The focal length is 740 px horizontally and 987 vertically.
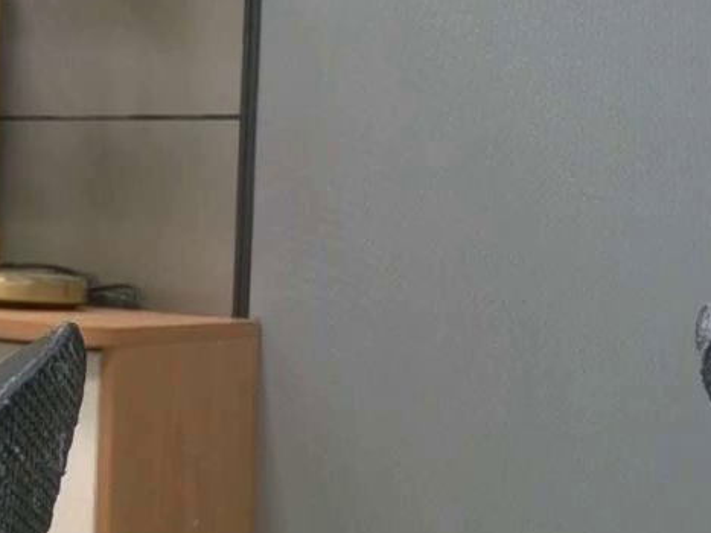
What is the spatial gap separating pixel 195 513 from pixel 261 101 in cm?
36.9

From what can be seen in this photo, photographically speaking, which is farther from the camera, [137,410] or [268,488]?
[268,488]

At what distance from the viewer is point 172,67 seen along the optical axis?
3.017 ft

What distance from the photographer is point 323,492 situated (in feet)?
2.82

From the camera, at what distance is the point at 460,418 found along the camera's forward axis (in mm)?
834

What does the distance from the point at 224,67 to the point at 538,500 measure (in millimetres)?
525

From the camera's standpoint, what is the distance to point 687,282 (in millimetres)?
761

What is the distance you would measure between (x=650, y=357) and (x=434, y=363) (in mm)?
227

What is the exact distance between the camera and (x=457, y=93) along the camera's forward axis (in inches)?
31.27

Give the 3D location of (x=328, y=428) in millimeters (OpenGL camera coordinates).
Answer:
(-33, -143, -860)

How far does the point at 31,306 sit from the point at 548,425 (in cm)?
56.4

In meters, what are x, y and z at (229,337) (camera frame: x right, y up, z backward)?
(-0.138, -0.058, -0.797)

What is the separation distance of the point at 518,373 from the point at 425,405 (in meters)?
0.11

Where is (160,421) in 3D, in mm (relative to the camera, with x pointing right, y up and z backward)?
(-177, -105, -657)

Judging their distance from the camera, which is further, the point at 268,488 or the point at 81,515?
the point at 268,488

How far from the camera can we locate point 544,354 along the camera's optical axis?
31.70 inches

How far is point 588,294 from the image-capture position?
0.79 metres

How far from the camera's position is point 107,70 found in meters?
0.94

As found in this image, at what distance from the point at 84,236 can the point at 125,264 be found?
6.7 centimetres

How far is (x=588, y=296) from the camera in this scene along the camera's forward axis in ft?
2.58

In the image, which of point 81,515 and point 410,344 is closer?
point 81,515
